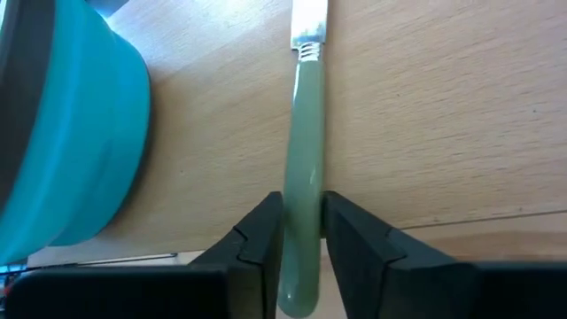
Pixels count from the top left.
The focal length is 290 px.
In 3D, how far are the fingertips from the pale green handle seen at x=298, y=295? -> That's about 3.1 cm.
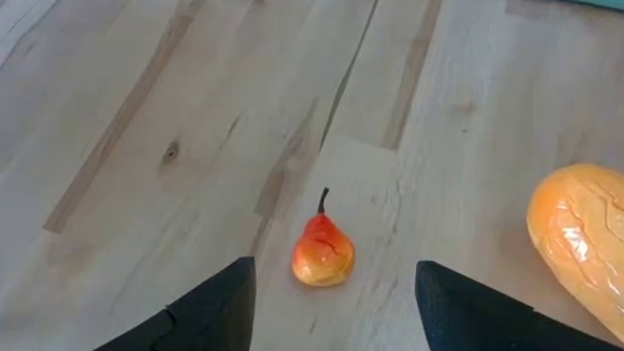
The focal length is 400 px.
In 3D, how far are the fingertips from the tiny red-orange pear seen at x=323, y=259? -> That's about 7.7 cm.
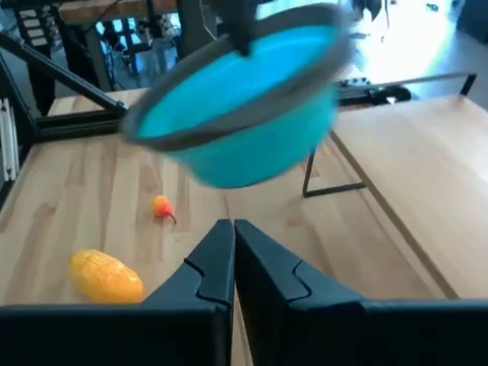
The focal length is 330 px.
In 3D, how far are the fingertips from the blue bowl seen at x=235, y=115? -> That's about 10.9 cm.
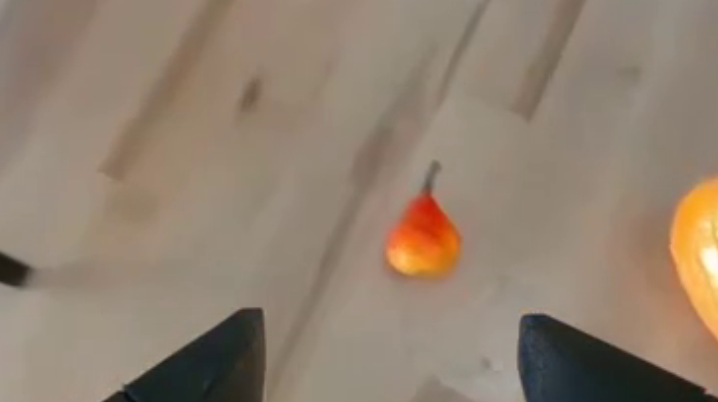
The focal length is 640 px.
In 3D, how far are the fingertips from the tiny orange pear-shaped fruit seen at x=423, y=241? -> That's about 15.6 cm.
